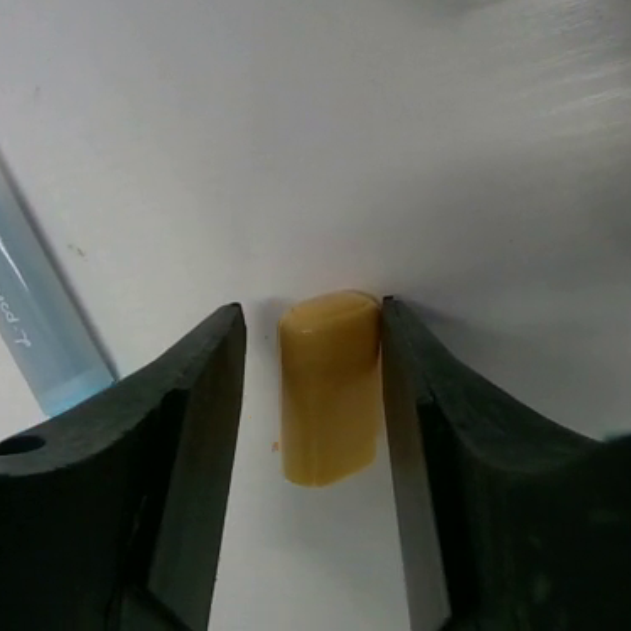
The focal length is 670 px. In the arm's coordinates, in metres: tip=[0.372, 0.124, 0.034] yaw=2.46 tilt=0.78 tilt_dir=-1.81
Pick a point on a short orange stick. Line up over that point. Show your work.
Short orange stick: at (329, 395)
Going straight down, the gripper lands at: (312, 317)
Offset right in the picture ≈ 0.008 m
Offset up in the picture ≈ -0.014 m
Picture right, in the arm's axes = (cos(yaw), sin(yaw)) = (cos(2.46), sin(2.46)) = (-0.777, 0.630)
Picture up, in the arm's axes = (-sin(yaw), cos(yaw)) = (-0.630, -0.777)
Move = offset right × picture right + offset up × picture up = 0.008 × (-0.777, 0.630) + (-0.014) × (-0.630, -0.777) = (0.003, 0.016) m
Goal = tip + move = (0.372, 0.124) + (0.003, 0.016) = (0.375, 0.140) m
Length of the move = √(0.003² + 0.016²) = 0.016 m
Lined up before the move (within 0.02 m)? 0.016 < 0.02, so yes
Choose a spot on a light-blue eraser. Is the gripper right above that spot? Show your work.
Light-blue eraser: at (10, 269)
Going straight down, the gripper lands at: (312, 317)
Offset right in the picture ≈ -0.087 m
Offset up in the picture ≈ 0.004 m
Picture right, in the arm's axes = (cos(yaw), sin(yaw)) = (cos(2.46), sin(2.46)) = (-0.777, 0.630)
Picture up, in the arm's axes = (-sin(yaw), cos(yaw)) = (-0.630, -0.777)
Move = offset right × picture right + offset up × picture up = -0.087 × (-0.777, 0.630) + 0.004 × (-0.630, -0.777) = (0.065, -0.058) m
Goal = tip + move = (0.372, 0.124) + (0.065, -0.058) = (0.437, 0.066) m
Length of the move = √(0.065² + (-0.058)²) = 0.087 m
Lined up (within 0.02 m)? 0.087 ≥ 0.02, so no
